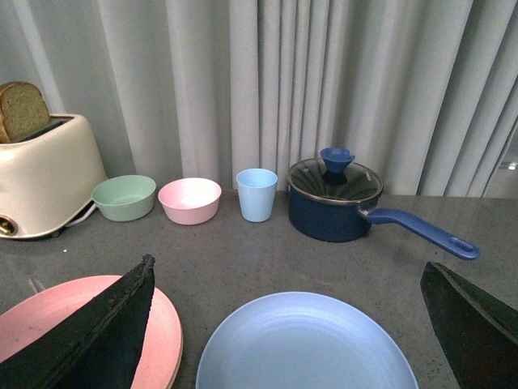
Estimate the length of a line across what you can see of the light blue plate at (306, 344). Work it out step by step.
Real size ≈ 20.9 cm
Edges: (208, 340), (393, 340)
Apparent size = 393 - 208 = 185 px
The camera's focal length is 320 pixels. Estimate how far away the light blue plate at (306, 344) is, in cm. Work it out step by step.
Distance from the camera = focal length × real size / apparent size = 320 × 20.9 / 185 = 36.2 cm
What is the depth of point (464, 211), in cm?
65.4
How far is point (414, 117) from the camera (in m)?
0.639
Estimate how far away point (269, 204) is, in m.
0.595
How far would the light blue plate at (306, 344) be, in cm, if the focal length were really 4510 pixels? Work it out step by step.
Distance from the camera = focal length × real size / apparent size = 4510 × 20.9 / 185 = 509.5 cm
